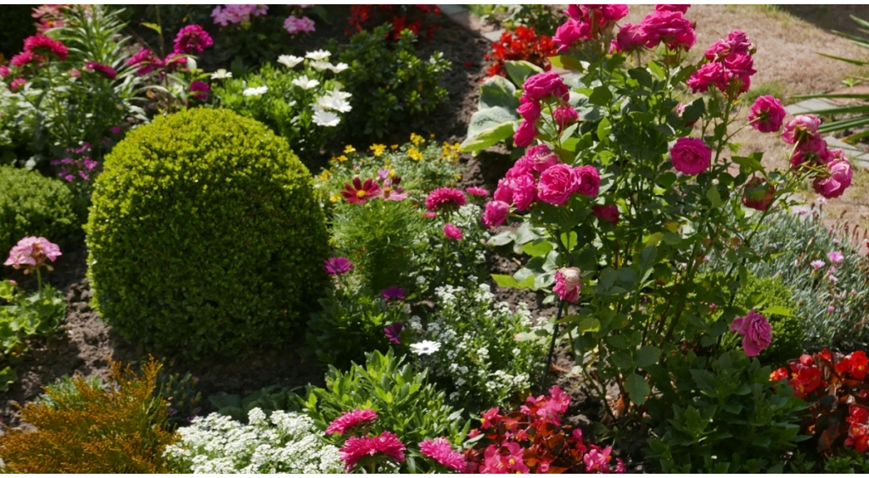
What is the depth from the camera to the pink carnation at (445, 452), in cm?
243.9
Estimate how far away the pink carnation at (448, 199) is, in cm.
348.6
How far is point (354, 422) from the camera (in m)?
2.469
